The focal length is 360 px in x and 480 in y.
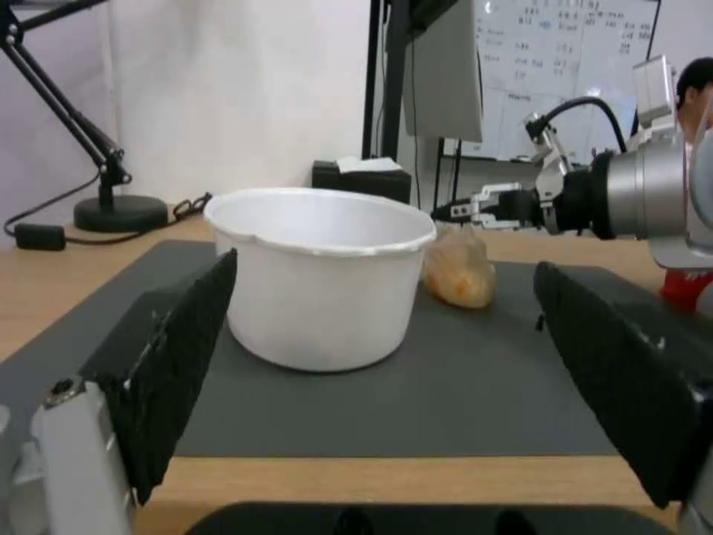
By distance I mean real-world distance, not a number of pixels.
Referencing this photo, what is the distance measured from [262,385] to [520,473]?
0.200 m

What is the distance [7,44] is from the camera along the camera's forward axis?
55.1 cm

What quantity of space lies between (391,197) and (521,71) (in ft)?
8.234

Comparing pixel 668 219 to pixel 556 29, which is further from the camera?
pixel 556 29

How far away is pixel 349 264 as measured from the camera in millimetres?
277

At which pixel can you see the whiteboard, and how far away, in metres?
(554, 70), 2.727 metres

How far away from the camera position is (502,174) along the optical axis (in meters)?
3.035

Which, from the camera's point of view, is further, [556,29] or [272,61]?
[556,29]

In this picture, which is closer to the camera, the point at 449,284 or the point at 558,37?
the point at 449,284

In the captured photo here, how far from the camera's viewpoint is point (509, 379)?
1.099 feet

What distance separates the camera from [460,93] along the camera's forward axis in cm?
177.8

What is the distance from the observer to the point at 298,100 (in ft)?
2.603

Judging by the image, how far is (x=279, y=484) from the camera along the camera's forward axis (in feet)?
0.724

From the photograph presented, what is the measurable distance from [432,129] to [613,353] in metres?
2.014

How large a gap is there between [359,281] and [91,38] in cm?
75.9

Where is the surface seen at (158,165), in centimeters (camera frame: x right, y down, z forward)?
(-44.6, -16.9, 79.6)

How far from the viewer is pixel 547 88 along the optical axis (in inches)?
108.68

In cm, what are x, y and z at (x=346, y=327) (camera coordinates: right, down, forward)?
(-1.0, 3.8, 30.0)
